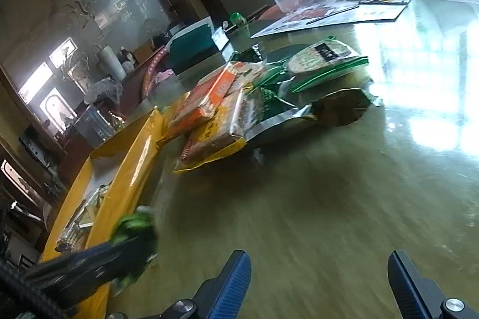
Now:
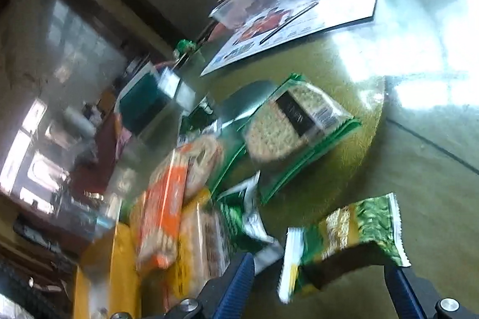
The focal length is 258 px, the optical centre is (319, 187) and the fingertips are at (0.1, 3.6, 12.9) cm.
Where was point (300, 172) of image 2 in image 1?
[323, 80]
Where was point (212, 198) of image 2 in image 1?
[254, 88]
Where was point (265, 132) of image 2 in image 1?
[303, 60]
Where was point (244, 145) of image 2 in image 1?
[285, 68]
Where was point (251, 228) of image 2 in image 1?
[281, 98]
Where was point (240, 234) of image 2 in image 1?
[271, 101]
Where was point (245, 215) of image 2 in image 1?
[278, 95]
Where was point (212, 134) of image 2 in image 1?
[259, 63]
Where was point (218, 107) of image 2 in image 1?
[265, 54]
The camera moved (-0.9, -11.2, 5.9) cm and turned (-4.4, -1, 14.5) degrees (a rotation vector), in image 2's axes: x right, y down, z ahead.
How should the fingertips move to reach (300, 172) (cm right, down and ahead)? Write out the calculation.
In image 1: (323, 80)
Lens distortion: small
Corrected for the turn = (323, 80) rotated by (4.4, 1, -14.5) degrees = (297, 58)
Parallax in y = 58 - 172 = -114 px
Pixels from centre = 58 - 187 = -129 px
Depth = (focal length * move down - pixels from centre * move ahead) / parallax = (258 * (-11.2) - (-129) * 5.9) / (-114) = (-2889.6 - (-761.1)) / (-114) = -2128.5 / (-114) = 18.7 cm
Right of the camera = (x - centre x) * depth / focal length = (300 - 319) * 18.7 / 258 = -1.4 cm
Down from the camera = (y - centre y) * depth / focal length = (172 - 187) * 18.7 / 258 = -1.1 cm
Offset = (right, down, depth) - fingertips = (-1.4, -1.1, 18.7) - (0.1, 3.6, 12.9) = (-1.5, -4.7, 5.8) cm
Would closing now pinch that exact spot? no
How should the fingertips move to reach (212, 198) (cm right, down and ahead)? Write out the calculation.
In image 1: (254, 88)
Lens distortion: too large to triangulate
Depth: about 18.9 cm
Right of the camera: about -8.3 cm
Down from the camera: about 0.9 cm
Offset = (right, down, depth) - fingertips = (-8.3, 0.9, 18.9) - (0.1, 3.6, 12.9) = (-8.4, -2.7, 6.0) cm
Would closing now pinch that exact spot? no
